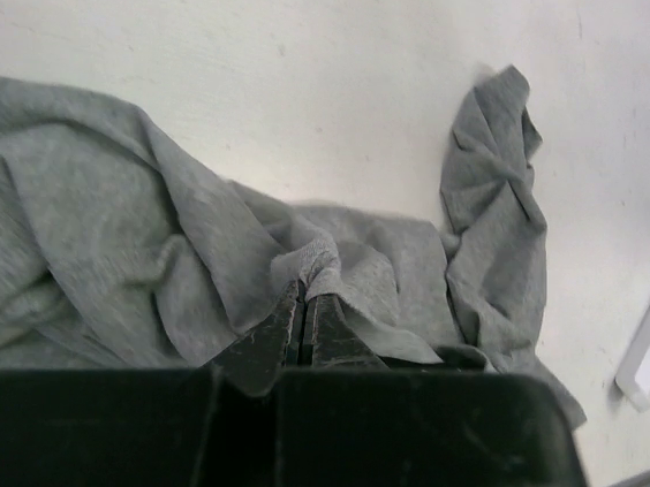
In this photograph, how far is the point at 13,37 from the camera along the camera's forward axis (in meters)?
0.210

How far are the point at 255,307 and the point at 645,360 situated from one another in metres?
0.466

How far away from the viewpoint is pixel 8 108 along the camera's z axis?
7.47 inches

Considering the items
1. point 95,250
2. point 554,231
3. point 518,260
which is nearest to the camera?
point 95,250

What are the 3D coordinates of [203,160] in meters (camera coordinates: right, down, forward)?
(-0.069, -0.047, 0.255)

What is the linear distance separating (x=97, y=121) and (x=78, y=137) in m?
0.011

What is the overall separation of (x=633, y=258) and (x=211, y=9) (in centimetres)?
50.0

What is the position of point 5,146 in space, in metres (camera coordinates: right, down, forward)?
(-0.128, -0.039, 0.180)

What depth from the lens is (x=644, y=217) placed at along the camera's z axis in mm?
517

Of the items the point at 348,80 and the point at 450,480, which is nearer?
the point at 450,480

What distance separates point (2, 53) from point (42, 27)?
22mm

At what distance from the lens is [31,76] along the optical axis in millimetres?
214

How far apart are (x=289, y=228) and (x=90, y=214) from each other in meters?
0.093

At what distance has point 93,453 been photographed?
0.031m

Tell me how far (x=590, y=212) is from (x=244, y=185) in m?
0.380

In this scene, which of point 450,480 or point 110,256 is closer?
point 450,480

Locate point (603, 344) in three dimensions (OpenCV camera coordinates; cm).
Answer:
(29.0, 10.6, 46.5)

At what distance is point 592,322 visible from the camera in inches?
17.94

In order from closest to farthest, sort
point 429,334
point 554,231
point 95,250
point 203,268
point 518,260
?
point 95,250
point 203,268
point 429,334
point 518,260
point 554,231

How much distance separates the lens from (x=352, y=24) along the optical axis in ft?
1.018

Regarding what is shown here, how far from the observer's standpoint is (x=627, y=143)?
500 millimetres

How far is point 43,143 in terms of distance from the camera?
0.613ft

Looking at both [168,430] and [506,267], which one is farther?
[506,267]
